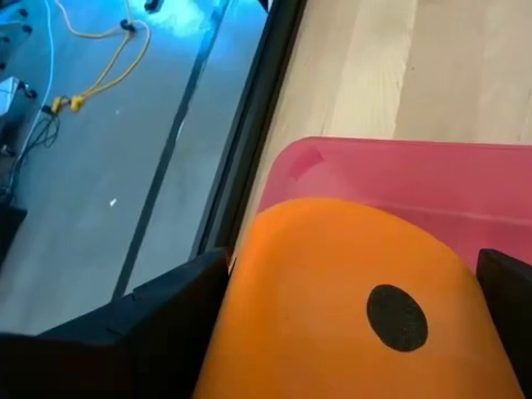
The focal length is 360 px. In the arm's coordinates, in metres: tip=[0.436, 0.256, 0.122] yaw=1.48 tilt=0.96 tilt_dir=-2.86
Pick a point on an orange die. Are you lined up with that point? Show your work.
Orange die: at (341, 305)
Going straight down, the gripper lands at: (345, 265)
Gap right in the image ≈ 0.007 m
Gap up in the image ≈ -0.018 m
Image right, in the arm's axes = (cos(yaw), sin(yaw)) = (cos(1.48), sin(1.48)) = (0.091, 0.996)
Image up, in the arm's axes = (-sin(yaw), cos(yaw)) = (-0.996, 0.091)
Move = gap right × image right + gap up × image up = 0.007 × (0.091, 0.996) + (-0.018) × (-0.996, 0.091) = (0.019, 0.005) m
New position = tip + move = (0.436, 0.256) + (0.019, 0.005) = (0.455, 0.261) m
Length of the move = √(0.019² + 0.005²) = 0.01965 m
Lined up (within 0.02 m)? 0.01965 < 0.02, so yes
